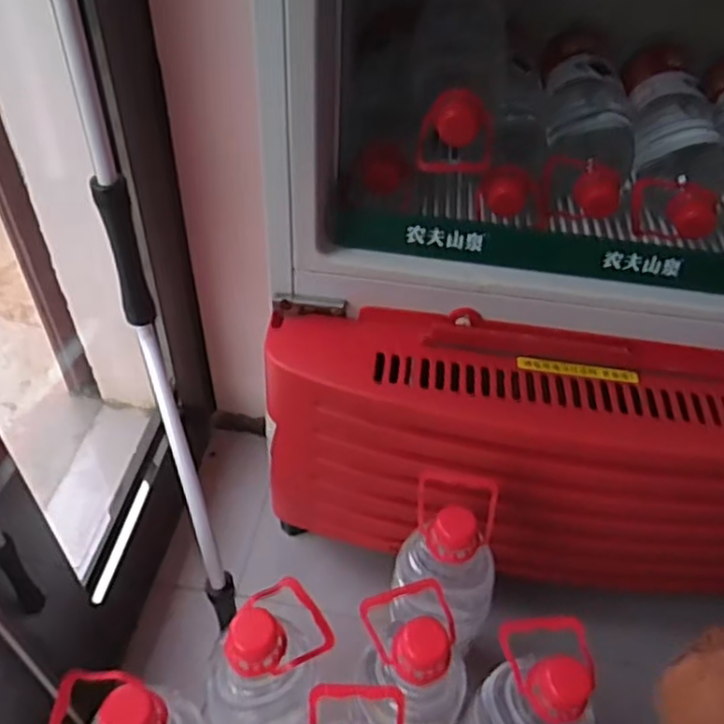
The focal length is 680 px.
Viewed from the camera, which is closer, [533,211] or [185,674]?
[533,211]

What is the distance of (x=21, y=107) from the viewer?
0.666 meters

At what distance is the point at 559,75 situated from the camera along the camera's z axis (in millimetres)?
697

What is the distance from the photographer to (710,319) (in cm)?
65.4

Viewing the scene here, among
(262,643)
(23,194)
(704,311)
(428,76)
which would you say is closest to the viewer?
(262,643)

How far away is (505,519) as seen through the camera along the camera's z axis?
0.696m

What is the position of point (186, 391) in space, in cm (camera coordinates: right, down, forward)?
(-21.4, 3.7, 84.3)

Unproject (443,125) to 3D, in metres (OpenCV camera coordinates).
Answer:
(0.064, -0.187, 0.536)

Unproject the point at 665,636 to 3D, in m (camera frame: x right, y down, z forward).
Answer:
(0.330, 0.299, 0.731)

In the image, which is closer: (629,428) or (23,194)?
(629,428)

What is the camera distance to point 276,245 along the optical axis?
0.587m

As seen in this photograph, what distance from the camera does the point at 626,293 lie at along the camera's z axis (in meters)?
0.654

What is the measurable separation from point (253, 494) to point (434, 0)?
1.989 ft

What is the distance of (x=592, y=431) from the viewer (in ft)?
1.936

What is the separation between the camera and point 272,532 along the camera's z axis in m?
0.861

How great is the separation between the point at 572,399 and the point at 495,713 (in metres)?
0.262

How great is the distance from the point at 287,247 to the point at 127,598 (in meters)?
0.408

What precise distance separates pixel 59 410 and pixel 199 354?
10.15 inches

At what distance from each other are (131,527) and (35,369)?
0.406 metres

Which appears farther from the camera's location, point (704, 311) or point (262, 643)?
point (704, 311)

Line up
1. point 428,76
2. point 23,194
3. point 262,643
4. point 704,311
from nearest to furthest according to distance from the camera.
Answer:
point 262,643 < point 428,76 < point 704,311 < point 23,194

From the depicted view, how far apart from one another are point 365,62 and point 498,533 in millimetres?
505

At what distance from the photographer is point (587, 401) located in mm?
595
